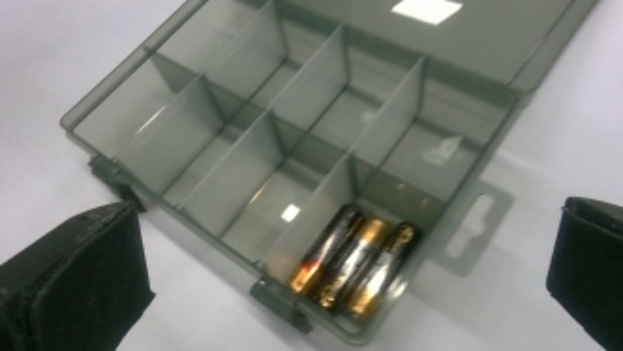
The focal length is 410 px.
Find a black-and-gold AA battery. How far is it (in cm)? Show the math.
Pixel: (376, 278)
Endpoints: (353, 318), (408, 223)
Span in pixels = sqrt((408 - 353)^2 + (318 - 223)^2) = 110 px
Real span ≈ 5.1 cm
Distance = focal length * real span / span in pixels = 410 * 5.1 / 110 = 19.0 cm
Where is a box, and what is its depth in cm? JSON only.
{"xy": [293, 106], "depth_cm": 21.1}
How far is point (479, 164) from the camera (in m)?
0.167
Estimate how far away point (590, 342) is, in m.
0.170
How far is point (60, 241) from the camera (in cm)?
7.0
